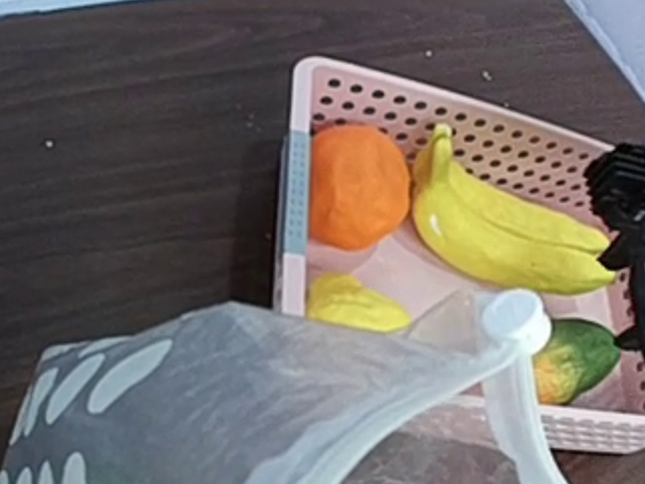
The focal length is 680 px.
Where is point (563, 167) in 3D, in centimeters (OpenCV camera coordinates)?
(17.9, -5.6, 47.8)

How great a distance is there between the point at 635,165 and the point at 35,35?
1.350ft

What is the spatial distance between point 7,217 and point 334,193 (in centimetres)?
19.5

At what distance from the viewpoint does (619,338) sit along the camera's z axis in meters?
0.352

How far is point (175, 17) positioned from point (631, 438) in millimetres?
450

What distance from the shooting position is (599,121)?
2.079 ft

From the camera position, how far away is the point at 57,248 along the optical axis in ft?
1.228

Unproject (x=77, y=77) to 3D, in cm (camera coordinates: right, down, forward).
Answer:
(-17.0, -11.8, 44.5)

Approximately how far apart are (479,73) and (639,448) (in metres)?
0.349

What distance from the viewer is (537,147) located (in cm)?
46.3

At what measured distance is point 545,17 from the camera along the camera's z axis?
707 millimetres

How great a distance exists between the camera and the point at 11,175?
38.8cm

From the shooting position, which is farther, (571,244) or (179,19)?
(179,19)

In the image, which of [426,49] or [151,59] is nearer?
[151,59]

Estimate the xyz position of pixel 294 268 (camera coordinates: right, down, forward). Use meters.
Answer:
(-0.013, 0.012, 0.321)

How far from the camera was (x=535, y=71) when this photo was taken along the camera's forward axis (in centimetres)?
63.6

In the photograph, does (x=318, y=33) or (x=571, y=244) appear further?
(x=318, y=33)

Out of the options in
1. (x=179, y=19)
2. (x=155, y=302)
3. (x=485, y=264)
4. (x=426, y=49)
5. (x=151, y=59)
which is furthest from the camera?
(x=426, y=49)

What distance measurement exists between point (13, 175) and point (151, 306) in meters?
0.124

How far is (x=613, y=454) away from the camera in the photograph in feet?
1.424

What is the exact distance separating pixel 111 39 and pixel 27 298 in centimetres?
22.3

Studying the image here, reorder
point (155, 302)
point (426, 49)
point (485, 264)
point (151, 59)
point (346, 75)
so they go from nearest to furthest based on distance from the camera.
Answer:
point (155, 302), point (346, 75), point (485, 264), point (151, 59), point (426, 49)

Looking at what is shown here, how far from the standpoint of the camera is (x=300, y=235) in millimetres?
333
